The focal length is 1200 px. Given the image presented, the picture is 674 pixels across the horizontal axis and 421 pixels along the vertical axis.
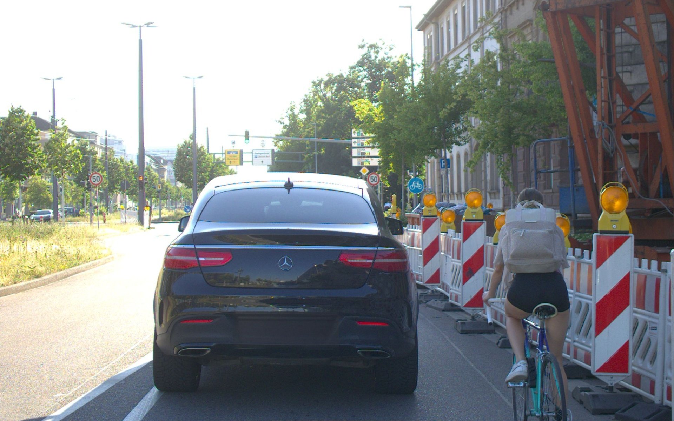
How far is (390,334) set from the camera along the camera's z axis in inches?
327

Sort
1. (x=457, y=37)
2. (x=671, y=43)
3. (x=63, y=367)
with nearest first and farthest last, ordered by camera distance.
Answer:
(x=63, y=367) < (x=671, y=43) < (x=457, y=37)

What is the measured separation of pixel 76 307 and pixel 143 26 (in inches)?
2288

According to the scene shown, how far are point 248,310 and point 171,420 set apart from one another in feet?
3.08

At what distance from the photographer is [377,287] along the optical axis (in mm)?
8340

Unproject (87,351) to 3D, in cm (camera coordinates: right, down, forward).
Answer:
(-248, 145, 1210)

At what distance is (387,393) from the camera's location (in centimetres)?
903

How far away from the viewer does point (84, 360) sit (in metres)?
11.2

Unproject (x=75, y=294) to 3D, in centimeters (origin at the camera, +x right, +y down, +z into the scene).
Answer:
(-416, 140, 1928)

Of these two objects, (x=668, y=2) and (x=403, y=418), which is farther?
(x=668, y=2)

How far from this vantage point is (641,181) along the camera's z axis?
14550 mm

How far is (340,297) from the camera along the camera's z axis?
827cm

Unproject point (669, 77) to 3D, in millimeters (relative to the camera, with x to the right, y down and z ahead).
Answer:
(3781, -1453, 13597)

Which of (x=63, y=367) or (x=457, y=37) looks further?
(x=457, y=37)

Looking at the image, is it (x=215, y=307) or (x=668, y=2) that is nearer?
(x=215, y=307)

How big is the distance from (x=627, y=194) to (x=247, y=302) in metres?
7.56

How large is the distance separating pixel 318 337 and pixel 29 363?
12.4ft

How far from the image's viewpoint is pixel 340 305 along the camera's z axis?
8.26 meters

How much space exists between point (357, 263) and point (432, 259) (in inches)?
385

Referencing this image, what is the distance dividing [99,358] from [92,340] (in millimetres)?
1419

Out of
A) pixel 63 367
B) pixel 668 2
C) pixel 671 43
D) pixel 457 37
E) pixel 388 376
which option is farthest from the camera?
pixel 457 37

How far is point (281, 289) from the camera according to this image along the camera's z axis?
27.1 feet

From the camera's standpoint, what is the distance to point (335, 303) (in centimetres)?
830
